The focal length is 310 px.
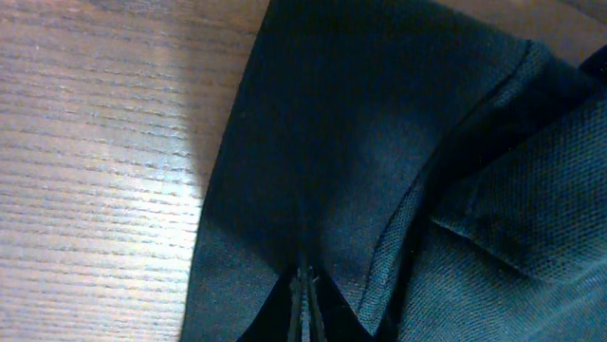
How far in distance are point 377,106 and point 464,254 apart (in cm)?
4.7

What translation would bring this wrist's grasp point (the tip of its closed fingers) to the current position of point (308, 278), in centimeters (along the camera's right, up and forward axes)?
(0.2, -0.3, 1.1)

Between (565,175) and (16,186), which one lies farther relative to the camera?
(16,186)

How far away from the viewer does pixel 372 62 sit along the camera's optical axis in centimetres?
8.6

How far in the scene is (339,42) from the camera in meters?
0.085

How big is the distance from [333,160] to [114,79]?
67 millimetres

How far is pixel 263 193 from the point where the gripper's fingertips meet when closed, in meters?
0.030

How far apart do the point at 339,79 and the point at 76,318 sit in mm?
128

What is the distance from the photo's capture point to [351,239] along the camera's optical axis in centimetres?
10.3

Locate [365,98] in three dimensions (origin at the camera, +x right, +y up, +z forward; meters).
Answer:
(0.017, 0.021, 0.089)

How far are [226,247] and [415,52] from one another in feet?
0.278

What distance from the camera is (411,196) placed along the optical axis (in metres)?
0.097

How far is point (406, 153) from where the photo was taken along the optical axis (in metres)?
0.094

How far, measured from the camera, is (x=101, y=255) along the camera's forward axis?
105 mm

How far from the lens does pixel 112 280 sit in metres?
0.109

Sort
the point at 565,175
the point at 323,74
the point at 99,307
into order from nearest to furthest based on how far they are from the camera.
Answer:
the point at 565,175 < the point at 323,74 < the point at 99,307

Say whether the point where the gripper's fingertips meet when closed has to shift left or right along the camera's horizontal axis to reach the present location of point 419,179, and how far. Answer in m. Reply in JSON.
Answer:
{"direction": "right", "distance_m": 0.036}

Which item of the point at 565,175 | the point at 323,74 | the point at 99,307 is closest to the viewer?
the point at 565,175

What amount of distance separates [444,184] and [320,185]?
38 millimetres

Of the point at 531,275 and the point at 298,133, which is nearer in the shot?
the point at 531,275

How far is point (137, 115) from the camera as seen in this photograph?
9.0 cm

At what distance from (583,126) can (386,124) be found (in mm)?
45

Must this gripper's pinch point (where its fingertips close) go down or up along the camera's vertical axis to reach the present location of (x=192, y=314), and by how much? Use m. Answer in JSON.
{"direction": "down", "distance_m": 0.020}

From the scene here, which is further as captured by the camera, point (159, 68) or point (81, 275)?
point (81, 275)

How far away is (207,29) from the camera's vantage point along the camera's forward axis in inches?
3.29

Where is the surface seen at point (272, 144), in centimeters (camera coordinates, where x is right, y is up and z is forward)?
(-1.0, 0.8, 9.5)

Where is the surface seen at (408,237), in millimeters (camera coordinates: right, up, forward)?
(33, -21, 99)
